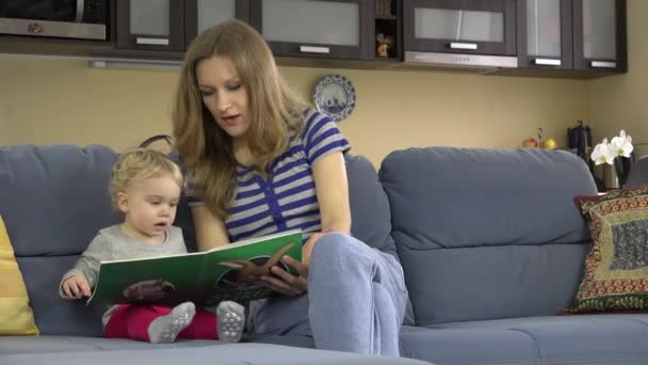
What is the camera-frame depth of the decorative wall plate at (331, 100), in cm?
535.5
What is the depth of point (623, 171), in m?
4.953
